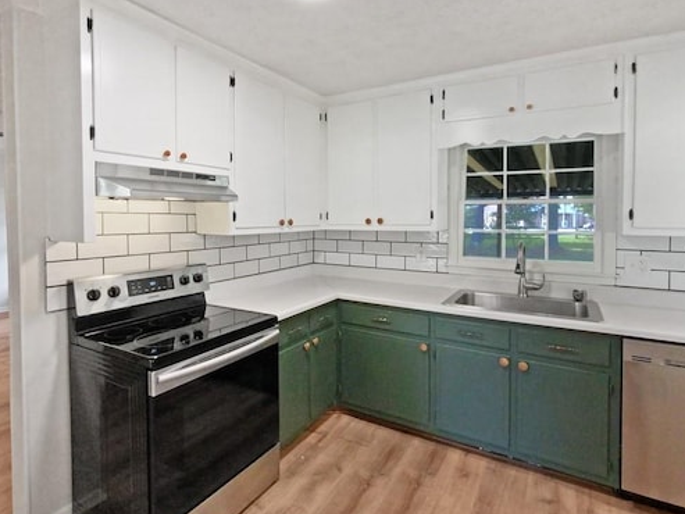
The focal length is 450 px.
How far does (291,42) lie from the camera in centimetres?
243

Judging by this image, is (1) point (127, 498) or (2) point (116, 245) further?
(2) point (116, 245)

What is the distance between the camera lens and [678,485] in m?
2.18

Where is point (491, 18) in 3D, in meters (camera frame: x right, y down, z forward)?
(0.68, -1.10, 2.21)

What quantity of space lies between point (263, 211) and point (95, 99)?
1.22 m

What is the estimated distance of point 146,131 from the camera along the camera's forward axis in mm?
2014

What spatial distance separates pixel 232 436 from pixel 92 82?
1641 mm

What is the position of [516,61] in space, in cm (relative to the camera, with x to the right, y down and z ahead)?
(102, -115, 281)

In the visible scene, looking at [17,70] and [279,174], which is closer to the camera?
[17,70]

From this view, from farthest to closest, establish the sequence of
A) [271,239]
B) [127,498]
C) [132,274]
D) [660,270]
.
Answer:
1. [271,239]
2. [660,270]
3. [132,274]
4. [127,498]

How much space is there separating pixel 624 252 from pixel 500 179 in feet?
2.90

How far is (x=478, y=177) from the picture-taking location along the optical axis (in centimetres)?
330

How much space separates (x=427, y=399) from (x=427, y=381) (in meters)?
0.12

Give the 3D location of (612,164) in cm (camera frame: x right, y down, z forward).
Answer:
(162, -55, 286)

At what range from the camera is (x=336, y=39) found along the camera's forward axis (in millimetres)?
2404

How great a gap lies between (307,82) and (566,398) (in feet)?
8.23

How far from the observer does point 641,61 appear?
2.54 meters

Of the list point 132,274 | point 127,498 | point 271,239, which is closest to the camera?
point 127,498

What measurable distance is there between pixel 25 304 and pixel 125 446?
0.76 meters

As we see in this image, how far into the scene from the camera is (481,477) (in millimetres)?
2495

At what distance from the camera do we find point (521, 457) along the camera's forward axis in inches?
101

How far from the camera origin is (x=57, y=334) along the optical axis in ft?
6.45
